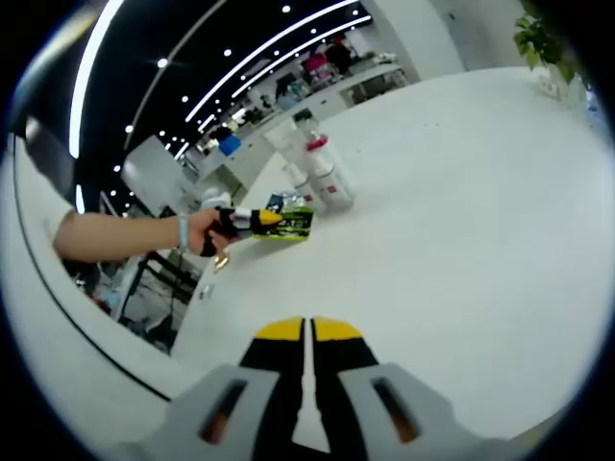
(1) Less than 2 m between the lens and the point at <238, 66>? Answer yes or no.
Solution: No
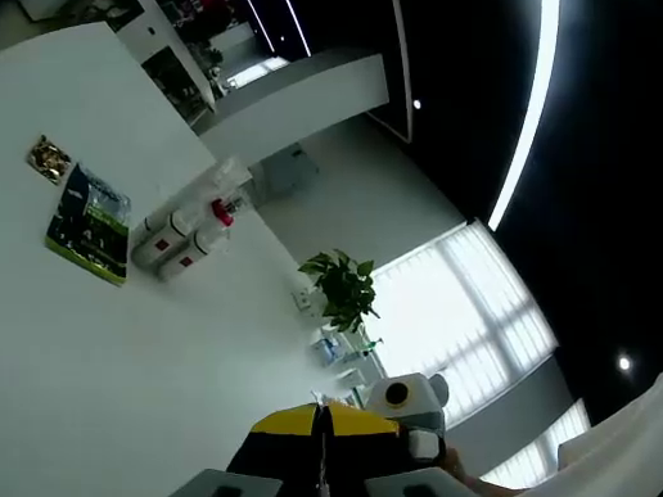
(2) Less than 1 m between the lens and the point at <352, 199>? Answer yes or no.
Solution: No
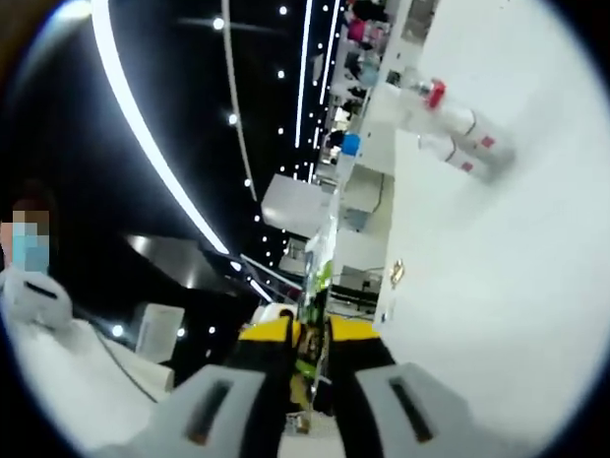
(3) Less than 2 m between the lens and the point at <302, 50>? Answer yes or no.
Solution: No
